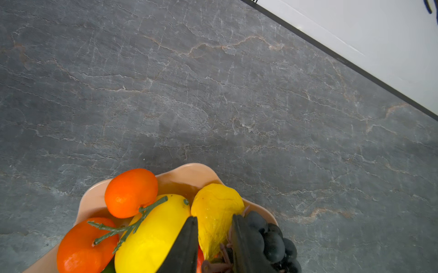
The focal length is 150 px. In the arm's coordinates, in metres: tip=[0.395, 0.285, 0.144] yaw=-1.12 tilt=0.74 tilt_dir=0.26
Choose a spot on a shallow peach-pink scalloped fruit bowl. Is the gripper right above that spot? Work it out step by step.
Shallow peach-pink scalloped fruit bowl: at (185, 174)
Where the gripper would land: (203, 208)
Offset right in the picture ≈ -0.017 m
Offset up in the picture ≈ 0.029 m
Picture right, in the arm's axes = (cos(yaw), sin(yaw)) = (cos(-1.12), sin(-1.12)) = (0.436, -0.900)
Picture up, in the arm's axes = (-sin(yaw), cos(yaw)) = (0.900, 0.436)
Move = offset right · picture right + offset up · picture up = -0.017 · (0.436, -0.900) + 0.029 · (0.900, 0.436) = (0.019, 0.028) m
New position = tip + move = (0.395, 0.285) + (0.019, 0.028) = (0.414, 0.313) m
Length of the move = √(0.019² + 0.028²) = 0.034 m
Lined up (within 0.02 m)? 0.034 ≥ 0.02, so no
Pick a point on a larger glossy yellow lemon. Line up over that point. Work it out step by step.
Larger glossy yellow lemon: at (152, 236)
Where the gripper would land: (203, 208)
Offset right in the picture ≈ -0.042 m
Offset up in the picture ≈ -0.018 m
Picture right, in the arm's axes = (cos(yaw), sin(yaw)) = (cos(-1.12), sin(-1.12)) = (0.436, -0.900)
Picture up, in the arm's axes = (-sin(yaw), cos(yaw)) = (0.900, 0.436)
Move = offset right · picture right + offset up · picture up = -0.042 · (0.436, -0.900) + (-0.018) · (0.900, 0.436) = (-0.035, 0.030) m
New position = tip + move = (0.395, 0.285) + (-0.035, 0.030) = (0.360, 0.315) m
Length of the move = √((-0.035)² + 0.030²) = 0.046 m
Lined up already (within 0.02 m)? 0.046 ≥ 0.02, so no
